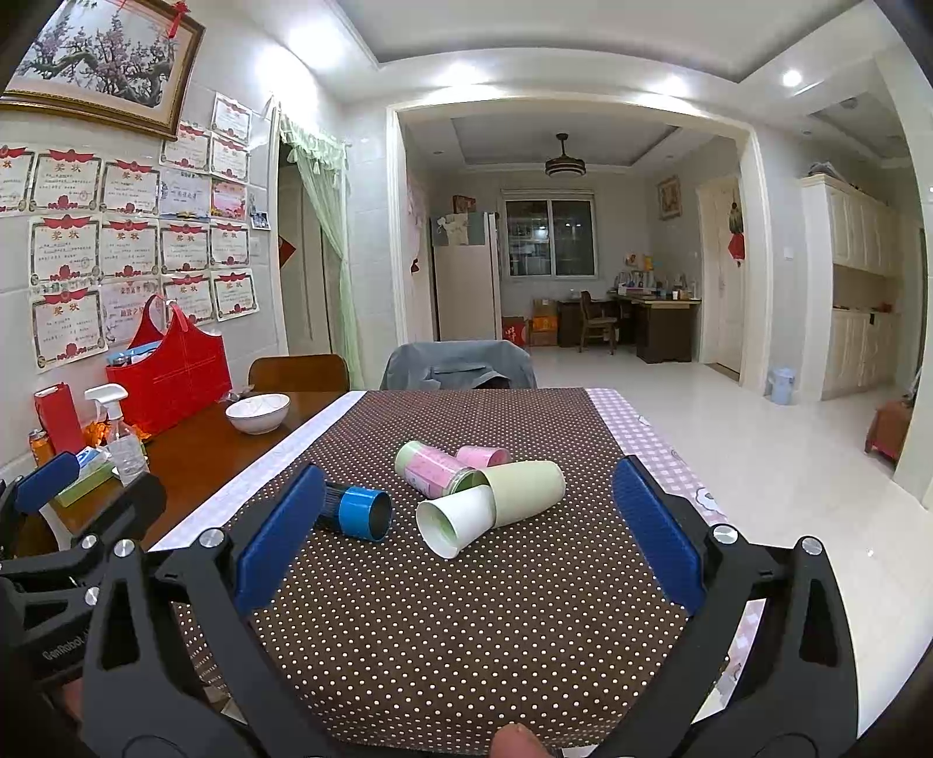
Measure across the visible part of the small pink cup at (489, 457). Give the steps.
Physical size ≈ 8.2 cm
Edge pixels: (455, 455), (510, 459)
Size in the image = √((510 − 455)² + (459 − 455)²) = 55 px
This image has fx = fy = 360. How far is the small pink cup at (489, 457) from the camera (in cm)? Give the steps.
Distance from the camera = focal length × physical size / size in the image = 360 × 8.2 / 55 = 53.7 cm
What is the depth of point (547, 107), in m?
2.269
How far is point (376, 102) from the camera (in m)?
2.244
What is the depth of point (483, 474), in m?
0.457
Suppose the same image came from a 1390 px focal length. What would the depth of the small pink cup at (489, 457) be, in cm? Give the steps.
Distance from the camera = focal length × physical size / size in the image = 1390 × 8.2 / 55 = 207.2 cm
